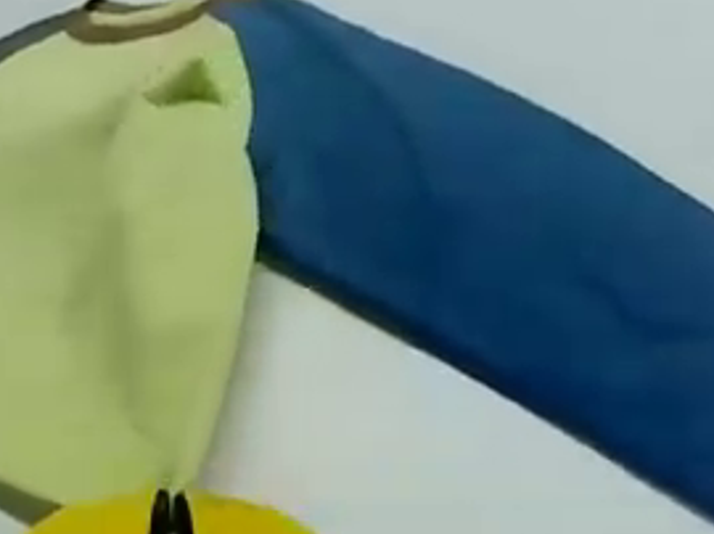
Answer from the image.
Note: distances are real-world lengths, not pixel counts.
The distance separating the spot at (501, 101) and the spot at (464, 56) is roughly 45 millimetres.
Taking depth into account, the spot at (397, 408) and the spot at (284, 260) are 66 millimetres apart.
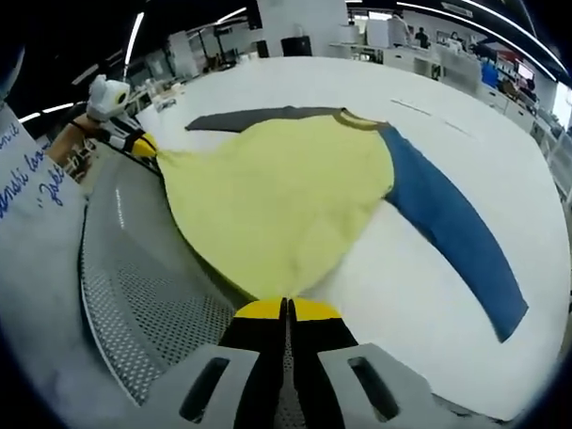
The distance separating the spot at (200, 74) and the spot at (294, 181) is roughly 6361 millimetres.
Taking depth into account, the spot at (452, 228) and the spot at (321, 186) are 206 millimetres apart.
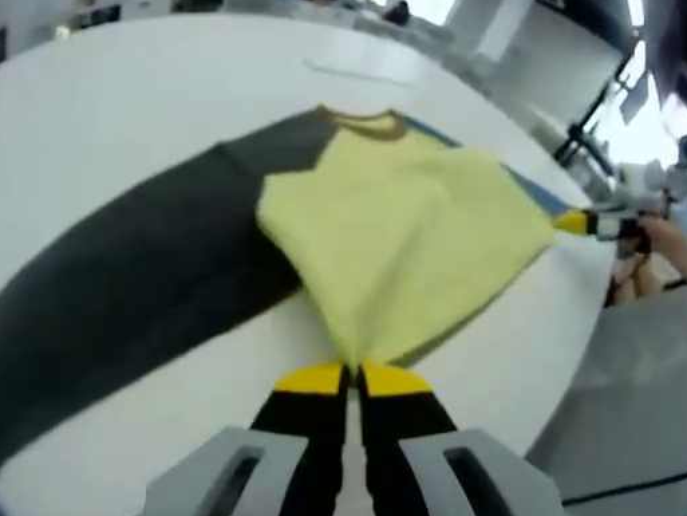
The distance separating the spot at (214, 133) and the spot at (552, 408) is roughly 388 millimetres.
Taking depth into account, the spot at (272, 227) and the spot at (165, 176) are 101 millimetres apart.
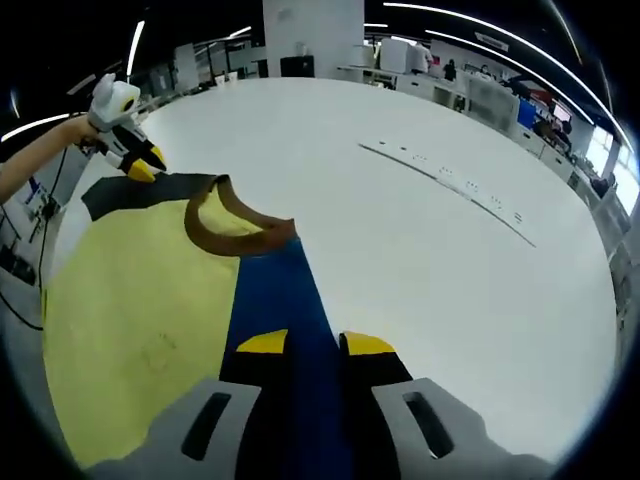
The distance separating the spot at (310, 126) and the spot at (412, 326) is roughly 341 millimetres.
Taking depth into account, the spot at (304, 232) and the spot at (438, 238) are 119 millimetres apart.
